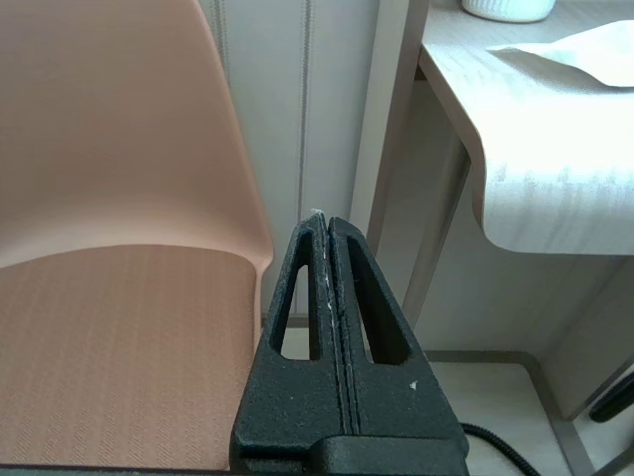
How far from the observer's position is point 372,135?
0.54 m

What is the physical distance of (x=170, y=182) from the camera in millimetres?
609

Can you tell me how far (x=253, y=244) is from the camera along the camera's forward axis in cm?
63.9

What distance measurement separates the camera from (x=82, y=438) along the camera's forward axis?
1.441ft

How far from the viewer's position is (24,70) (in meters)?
0.49

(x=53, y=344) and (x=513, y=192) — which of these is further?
(x=53, y=344)

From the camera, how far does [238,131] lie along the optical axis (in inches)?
22.67

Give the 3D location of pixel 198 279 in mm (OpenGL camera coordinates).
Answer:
(-168, -59, -599)

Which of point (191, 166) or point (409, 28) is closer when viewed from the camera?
point (409, 28)

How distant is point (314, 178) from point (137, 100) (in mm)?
289

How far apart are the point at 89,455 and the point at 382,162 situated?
43.6 centimetres

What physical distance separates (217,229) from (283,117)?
0.19 metres

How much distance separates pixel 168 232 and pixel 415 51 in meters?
0.43

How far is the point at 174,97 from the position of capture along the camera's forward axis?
542 millimetres

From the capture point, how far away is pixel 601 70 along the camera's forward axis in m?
0.38

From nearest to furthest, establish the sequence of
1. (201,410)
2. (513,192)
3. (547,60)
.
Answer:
1. (513,192)
2. (547,60)
3. (201,410)

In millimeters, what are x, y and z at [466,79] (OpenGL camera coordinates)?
(114, 122, -339)

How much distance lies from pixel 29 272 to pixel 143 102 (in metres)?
0.30

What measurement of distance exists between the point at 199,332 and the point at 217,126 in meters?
0.27

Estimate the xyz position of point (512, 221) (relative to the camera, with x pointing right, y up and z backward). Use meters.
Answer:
(0.124, 0.010, -0.283)

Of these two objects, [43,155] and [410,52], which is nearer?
[410,52]

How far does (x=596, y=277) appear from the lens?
0.77m

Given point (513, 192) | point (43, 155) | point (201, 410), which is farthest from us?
point (43, 155)
